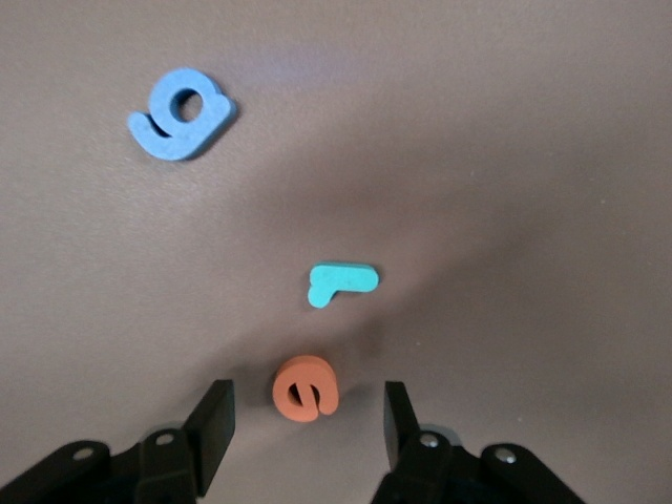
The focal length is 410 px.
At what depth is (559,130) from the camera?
0.153 m

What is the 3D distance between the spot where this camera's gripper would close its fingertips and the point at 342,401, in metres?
0.014

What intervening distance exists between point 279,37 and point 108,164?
0.077 meters

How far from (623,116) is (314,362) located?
5.98 inches

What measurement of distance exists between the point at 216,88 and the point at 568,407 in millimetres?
192

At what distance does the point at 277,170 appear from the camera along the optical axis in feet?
0.497

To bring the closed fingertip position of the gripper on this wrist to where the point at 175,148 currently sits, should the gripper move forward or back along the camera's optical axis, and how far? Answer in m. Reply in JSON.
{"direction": "back", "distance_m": 0.023}

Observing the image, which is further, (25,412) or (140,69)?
(25,412)

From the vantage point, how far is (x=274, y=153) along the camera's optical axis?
0.493ft

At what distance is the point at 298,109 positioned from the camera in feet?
0.485

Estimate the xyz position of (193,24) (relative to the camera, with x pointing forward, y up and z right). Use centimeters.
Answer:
(14.1, 8.0, -5.1)

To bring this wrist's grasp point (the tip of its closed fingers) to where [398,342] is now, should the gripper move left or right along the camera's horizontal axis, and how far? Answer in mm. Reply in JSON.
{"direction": "right", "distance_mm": 35}

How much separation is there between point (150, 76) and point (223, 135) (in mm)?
32

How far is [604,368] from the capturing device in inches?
6.81

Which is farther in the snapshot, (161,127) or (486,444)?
(486,444)

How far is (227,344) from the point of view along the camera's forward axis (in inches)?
6.42

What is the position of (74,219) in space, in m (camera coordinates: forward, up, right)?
(0.151, 0.013, -0.099)

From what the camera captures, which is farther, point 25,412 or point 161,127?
point 25,412

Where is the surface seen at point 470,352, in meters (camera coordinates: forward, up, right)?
(0.169, -0.041, 0.055)

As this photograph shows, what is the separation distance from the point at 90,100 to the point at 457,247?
0.146m

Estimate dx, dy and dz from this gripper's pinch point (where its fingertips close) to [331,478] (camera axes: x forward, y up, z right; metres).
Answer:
(0.013, -0.039, 0.008)

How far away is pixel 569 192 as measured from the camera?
0.518ft

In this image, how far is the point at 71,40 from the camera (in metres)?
0.140

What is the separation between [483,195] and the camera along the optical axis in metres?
0.157

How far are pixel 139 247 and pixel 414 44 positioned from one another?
12.7 centimetres
